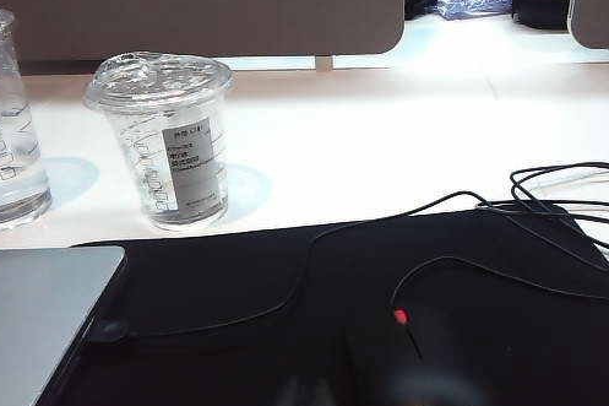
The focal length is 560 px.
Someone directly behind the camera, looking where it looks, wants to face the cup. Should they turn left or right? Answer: left
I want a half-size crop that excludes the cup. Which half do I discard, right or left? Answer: left
